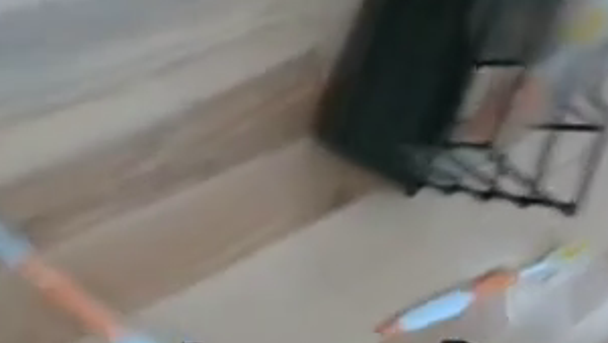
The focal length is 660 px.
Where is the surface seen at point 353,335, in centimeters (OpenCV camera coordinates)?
(2.8, 9.2, 36.3)

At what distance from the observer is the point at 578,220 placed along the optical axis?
0.485 metres

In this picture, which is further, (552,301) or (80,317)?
(552,301)

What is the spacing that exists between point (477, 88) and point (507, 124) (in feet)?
0.126

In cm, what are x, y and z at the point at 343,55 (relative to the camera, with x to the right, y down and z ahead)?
(1.9, -5.6, 33.5)

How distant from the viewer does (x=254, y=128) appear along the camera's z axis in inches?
12.12

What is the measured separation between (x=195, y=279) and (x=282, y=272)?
50 mm

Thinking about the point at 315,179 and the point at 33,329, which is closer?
the point at 33,329

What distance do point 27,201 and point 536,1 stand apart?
0.714ft

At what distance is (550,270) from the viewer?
472mm

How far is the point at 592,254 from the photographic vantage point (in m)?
0.503

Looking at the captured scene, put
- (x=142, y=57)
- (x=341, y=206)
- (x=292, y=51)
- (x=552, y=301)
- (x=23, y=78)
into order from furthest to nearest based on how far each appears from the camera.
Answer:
1. (x=552, y=301)
2. (x=341, y=206)
3. (x=292, y=51)
4. (x=142, y=57)
5. (x=23, y=78)

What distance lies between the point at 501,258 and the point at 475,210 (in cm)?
4.7

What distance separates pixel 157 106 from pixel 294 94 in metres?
0.071

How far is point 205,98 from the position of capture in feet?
0.953

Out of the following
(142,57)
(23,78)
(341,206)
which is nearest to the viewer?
(23,78)

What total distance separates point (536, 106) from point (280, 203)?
203 millimetres

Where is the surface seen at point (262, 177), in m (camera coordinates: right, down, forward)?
(-0.020, 0.003, 0.314)

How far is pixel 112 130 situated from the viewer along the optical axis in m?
0.267

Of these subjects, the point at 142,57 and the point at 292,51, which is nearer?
the point at 142,57

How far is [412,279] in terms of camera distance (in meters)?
0.386

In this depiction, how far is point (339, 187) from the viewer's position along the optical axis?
13.52 inches

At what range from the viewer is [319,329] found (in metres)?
0.347
